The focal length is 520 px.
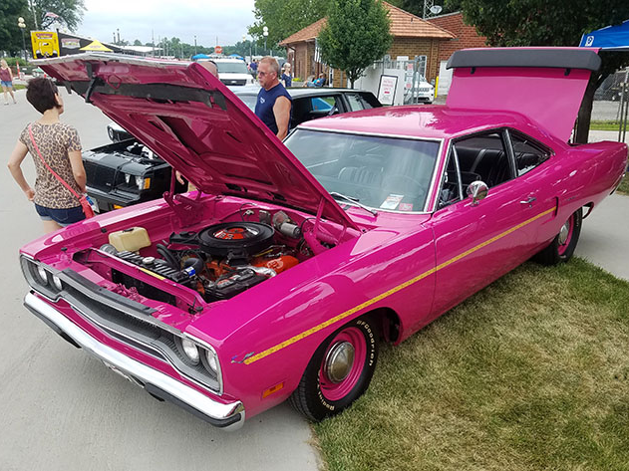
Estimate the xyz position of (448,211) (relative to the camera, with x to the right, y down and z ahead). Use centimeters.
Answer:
(88, -16, 342)

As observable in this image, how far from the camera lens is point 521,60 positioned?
5.60 m

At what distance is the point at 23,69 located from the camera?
5178 cm

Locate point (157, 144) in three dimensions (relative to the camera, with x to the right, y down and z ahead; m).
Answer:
(-1.11, -0.64, 3.67)

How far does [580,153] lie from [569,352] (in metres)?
2.17

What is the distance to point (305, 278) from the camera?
266 cm

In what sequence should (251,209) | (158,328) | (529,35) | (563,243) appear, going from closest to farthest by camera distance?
(158,328), (251,209), (563,243), (529,35)

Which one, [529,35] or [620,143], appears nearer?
[620,143]

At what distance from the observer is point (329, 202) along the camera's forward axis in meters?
3.04

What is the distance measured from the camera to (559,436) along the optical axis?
285cm

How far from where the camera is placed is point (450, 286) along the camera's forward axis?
3.42 metres

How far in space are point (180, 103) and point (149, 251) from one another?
1.32 meters

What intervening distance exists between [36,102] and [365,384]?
3000 mm

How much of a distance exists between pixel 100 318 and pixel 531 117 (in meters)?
4.81

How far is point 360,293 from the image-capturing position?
9.13ft

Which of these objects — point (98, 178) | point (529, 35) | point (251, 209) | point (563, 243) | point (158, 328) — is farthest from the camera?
point (529, 35)

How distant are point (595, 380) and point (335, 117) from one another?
2.75 m

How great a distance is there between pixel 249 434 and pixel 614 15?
27.0 ft

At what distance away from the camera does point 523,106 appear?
18.6 feet

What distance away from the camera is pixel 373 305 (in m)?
2.87

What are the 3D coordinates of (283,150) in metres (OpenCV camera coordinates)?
(-0.16, -0.45, 2.73)

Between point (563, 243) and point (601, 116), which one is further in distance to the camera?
point (601, 116)

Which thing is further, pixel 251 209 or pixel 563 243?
pixel 563 243
